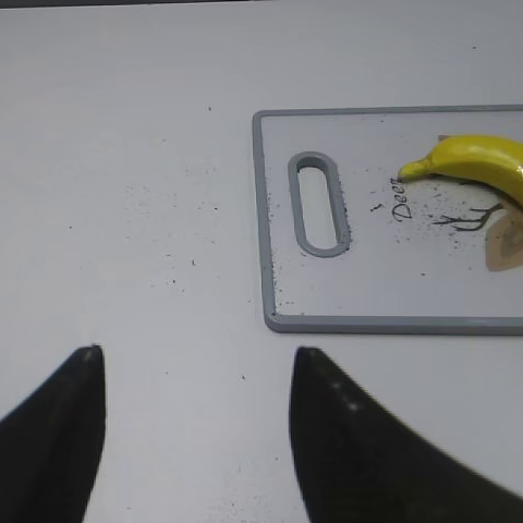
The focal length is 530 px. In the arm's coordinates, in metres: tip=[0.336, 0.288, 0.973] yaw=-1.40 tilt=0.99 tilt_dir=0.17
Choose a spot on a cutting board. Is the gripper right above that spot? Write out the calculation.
Cutting board: at (401, 269)
Spot straight below the gripper: below the picture
Offset right in the picture ≈ 0.149 m
Offset up in the picture ≈ 0.169 m
Picture right, in the arm's axes = (cos(yaw), sin(yaw)) = (cos(-1.40), sin(-1.40)) = (0.170, -0.985)
Picture up, in the arm's axes = (-sin(yaw), cos(yaw)) = (0.985, 0.170)
Move = offset right × picture right + offset up × picture up = 0.149 × (0.170, -0.985) + 0.169 × (0.985, 0.170) = (0.192, -0.118) m
Goal = tip + move = (0.336, 0.288) + (0.192, -0.118) = (0.528, 0.170) m
Distance to move = √(0.192² + (-0.118)²) = 0.225 m
Lined up (within 0.02 m)? 0.225 ≥ 0.02, so no
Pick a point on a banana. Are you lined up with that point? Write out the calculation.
Banana: at (498, 162)
Spot straight below the gripper: below the picture
Offset right in the picture ≈ 0.229 m
Offset up in the picture ≈ 0.247 m
Picture right, in the arm's axes = (cos(yaw), sin(yaw)) = (cos(-1.40), sin(-1.40)) = (0.170, -0.985)
Picture up, in the arm's axes = (-sin(yaw), cos(yaw)) = (0.985, 0.170)
Move = offset right × picture right + offset up × picture up = 0.229 × (0.170, -0.985) + 0.247 × (0.985, 0.170) = (0.282, -0.184) m
Goal = tip + move = (0.336, 0.288) + (0.282, -0.184) = (0.618, 0.104) m
Distance to move = √(0.282² + (-0.184)²) = 0.337 m
Lined up (within 0.02 m)? 0.337 ≥ 0.02, so no
